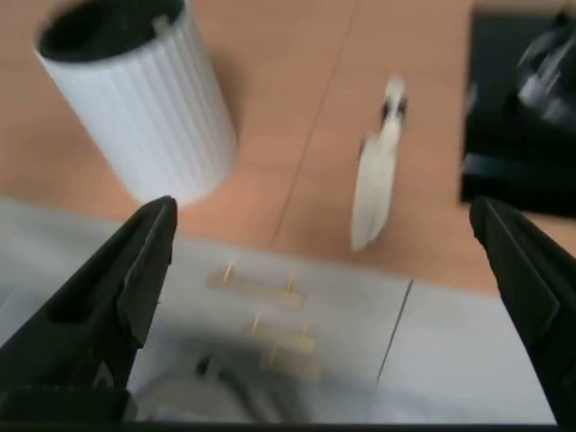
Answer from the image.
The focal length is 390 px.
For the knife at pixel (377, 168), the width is 41 millimeters.
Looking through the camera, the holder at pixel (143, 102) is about 355 millimeters away.
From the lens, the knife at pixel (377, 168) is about 426 millimeters away.
